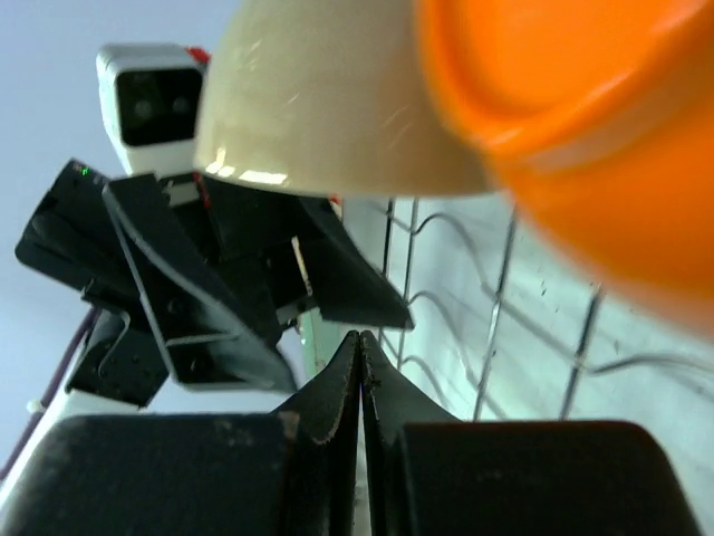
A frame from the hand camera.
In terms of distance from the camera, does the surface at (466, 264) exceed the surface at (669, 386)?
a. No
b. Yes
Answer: b
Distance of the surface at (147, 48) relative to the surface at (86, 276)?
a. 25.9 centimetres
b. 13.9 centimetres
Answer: b
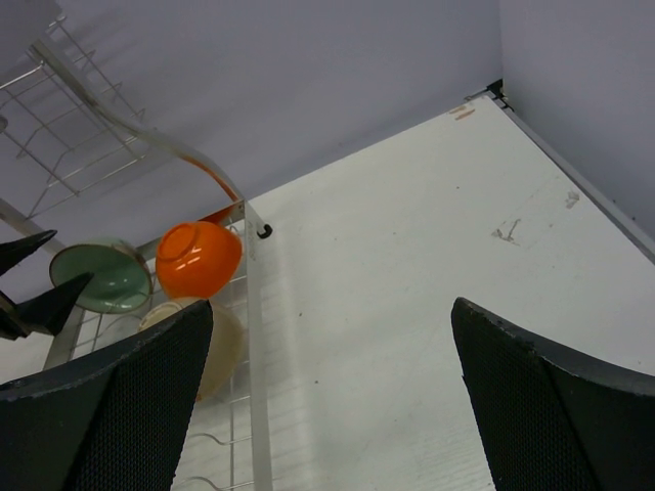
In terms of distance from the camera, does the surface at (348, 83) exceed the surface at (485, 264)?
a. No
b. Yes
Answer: b
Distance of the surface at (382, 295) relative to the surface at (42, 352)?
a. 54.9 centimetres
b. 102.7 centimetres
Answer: a
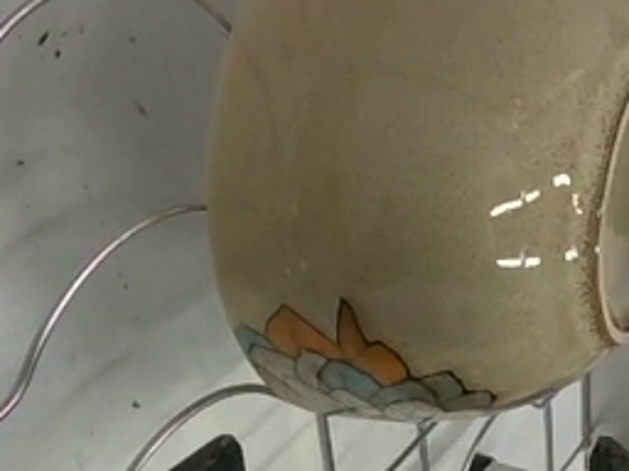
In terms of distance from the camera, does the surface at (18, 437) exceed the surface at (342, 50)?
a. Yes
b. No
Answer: a
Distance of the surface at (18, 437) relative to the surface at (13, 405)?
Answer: 1.2 centimetres.
